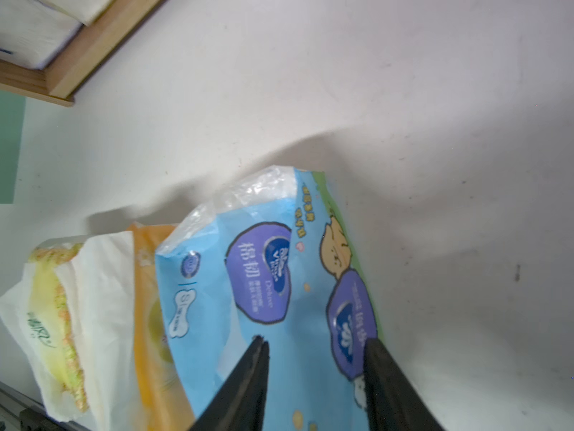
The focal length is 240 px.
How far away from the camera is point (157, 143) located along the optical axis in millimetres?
206

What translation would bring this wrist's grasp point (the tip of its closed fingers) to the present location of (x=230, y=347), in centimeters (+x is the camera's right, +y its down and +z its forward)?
(-3.5, 0.5, 1.7)

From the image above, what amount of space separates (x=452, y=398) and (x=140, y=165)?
0.26 m

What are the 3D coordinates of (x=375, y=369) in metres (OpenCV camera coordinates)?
(0.029, 0.046, 0.075)

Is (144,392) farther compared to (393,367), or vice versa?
(144,392)

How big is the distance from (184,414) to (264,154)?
0.14m

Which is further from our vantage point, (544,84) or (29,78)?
(29,78)

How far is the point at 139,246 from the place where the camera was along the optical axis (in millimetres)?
146

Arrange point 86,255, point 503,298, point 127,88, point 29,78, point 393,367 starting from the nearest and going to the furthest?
point 393,367, point 503,298, point 86,255, point 127,88, point 29,78

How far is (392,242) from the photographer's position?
116mm

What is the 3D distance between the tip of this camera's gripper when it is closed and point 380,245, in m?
0.06

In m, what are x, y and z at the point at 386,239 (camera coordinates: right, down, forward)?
(0.051, 0.011, 0.117)

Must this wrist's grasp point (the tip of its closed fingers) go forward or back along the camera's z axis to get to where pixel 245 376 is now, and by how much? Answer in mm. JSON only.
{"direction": "back", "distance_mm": 19}

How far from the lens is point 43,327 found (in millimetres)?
205

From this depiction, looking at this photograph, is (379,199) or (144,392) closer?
(379,199)

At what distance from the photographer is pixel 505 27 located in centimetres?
8.7

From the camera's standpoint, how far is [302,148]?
0.14 meters

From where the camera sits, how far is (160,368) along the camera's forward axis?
0.454 feet

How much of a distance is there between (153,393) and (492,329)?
0.561 ft

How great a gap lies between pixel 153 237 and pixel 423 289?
15.0 cm

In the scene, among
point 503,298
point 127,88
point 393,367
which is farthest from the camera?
point 127,88

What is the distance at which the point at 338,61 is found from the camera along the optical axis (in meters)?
0.12

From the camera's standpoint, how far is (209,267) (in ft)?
0.41

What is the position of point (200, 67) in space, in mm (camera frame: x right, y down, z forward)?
(-59, -97, 176)

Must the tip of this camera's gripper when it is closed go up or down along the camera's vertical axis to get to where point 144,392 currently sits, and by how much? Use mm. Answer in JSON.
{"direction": "down", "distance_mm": 38}

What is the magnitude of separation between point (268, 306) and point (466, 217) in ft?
0.30

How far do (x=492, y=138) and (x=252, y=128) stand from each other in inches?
4.93
